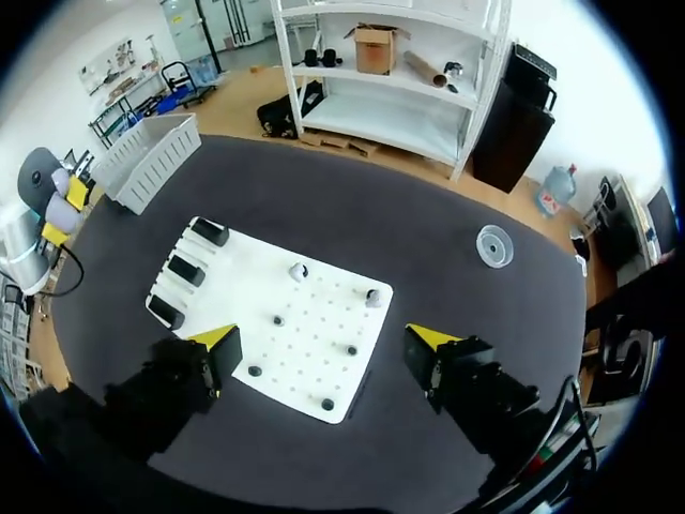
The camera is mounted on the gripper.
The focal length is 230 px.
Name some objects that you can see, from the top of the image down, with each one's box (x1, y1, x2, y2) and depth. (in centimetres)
1. cardboard tube: [404, 51, 447, 88], 86.3 cm
2. white metal shelf: [292, 56, 477, 110], 86.7 cm
3. black backpack: [257, 80, 323, 139], 144.3 cm
4. white metal shelf: [303, 94, 458, 166], 132.6 cm
5. white pegboard: [146, 218, 393, 424], 22.3 cm
6. gray plastic knob: [289, 262, 308, 283], 21.8 cm
7. gray plastic knob: [366, 289, 381, 308], 22.4 cm

